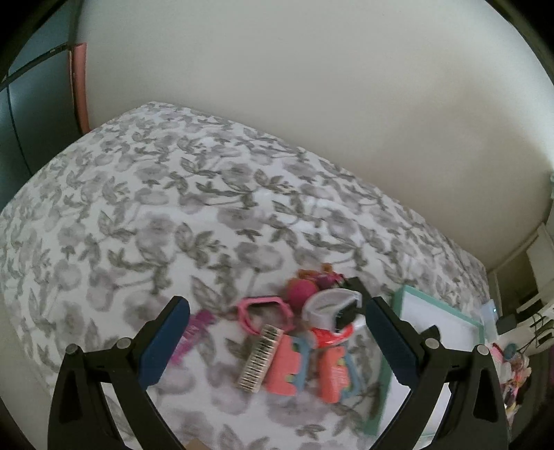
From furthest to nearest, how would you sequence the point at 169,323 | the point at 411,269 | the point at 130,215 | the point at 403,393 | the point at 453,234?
1. the point at 453,234
2. the point at 411,269
3. the point at 130,215
4. the point at 403,393
5. the point at 169,323

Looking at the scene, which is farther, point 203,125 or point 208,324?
point 203,125

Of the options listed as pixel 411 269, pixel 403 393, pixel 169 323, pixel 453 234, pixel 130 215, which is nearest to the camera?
pixel 169 323

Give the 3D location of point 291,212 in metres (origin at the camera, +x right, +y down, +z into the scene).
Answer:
(0.025, -0.043, 0.353)

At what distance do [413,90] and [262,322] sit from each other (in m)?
0.54

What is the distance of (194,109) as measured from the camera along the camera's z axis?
54.5cm

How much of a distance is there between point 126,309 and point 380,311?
0.859 ft

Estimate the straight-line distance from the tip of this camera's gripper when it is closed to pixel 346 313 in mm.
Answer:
107

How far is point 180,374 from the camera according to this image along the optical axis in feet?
0.59

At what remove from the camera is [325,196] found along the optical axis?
40.1cm

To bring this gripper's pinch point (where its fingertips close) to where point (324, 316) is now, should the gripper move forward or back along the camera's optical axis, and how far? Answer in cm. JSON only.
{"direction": "forward", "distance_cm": 6.5}

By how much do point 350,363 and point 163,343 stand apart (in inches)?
8.69

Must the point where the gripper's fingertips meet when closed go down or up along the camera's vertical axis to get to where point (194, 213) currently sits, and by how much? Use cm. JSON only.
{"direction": "up", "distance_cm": 7.1}

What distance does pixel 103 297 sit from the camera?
0.20 m

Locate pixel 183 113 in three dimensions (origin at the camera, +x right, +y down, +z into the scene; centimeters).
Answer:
(-27.3, -37.0, 50.8)

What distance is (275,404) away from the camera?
7.16 inches

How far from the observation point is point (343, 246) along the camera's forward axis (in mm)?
334

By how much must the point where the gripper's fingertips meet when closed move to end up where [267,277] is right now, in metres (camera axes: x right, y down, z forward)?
(-0.011, 0.016, 0.145)

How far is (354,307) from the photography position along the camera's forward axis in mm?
203

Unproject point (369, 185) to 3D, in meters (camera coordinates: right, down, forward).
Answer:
(0.223, -0.126, 0.466)

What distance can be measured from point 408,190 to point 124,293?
626mm

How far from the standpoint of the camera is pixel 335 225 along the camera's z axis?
351 mm

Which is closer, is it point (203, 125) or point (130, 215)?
point (130, 215)

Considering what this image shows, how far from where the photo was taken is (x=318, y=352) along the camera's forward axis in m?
0.23

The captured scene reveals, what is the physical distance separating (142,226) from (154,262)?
67 mm

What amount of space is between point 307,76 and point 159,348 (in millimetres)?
548

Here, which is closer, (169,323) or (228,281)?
(169,323)
